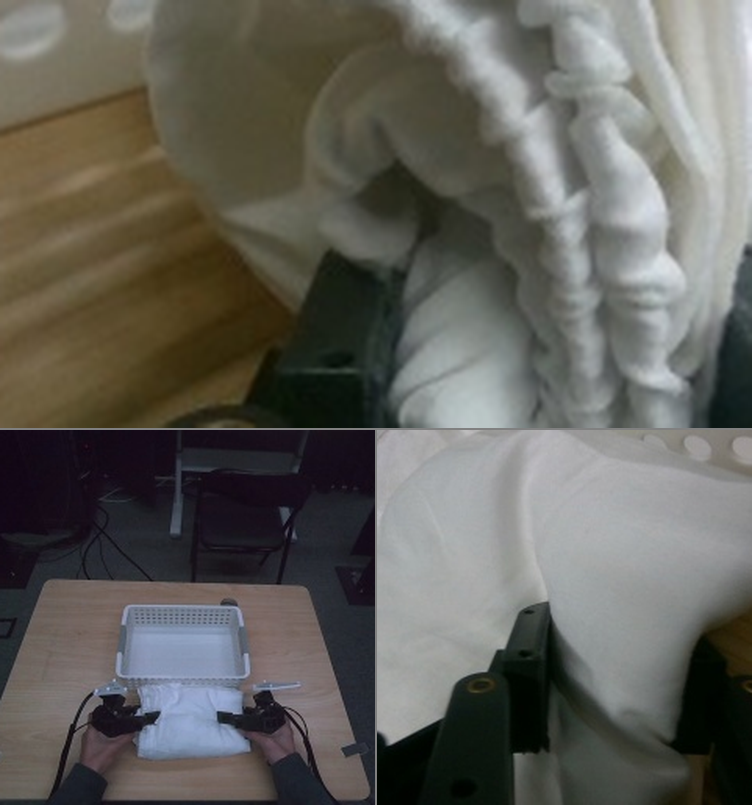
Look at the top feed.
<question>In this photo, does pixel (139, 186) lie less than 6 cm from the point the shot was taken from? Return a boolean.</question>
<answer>False</answer>
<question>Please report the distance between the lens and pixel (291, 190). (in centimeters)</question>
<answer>9.6</answer>
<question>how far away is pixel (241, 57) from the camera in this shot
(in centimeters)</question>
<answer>9.1</answer>
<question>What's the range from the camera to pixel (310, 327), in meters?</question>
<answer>0.078</answer>
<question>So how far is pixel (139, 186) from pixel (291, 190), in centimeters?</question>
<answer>4.2</answer>
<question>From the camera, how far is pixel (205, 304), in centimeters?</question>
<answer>12.3</answer>
